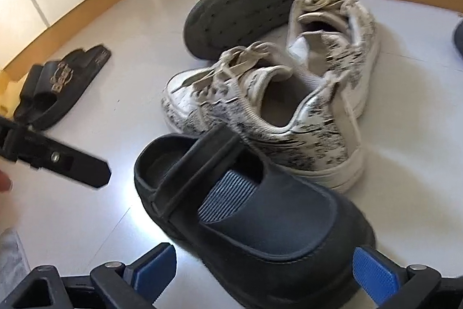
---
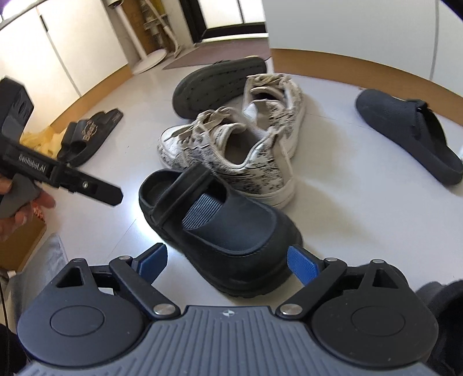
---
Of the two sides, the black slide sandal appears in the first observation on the left.
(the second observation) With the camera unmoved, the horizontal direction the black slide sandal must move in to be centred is right.
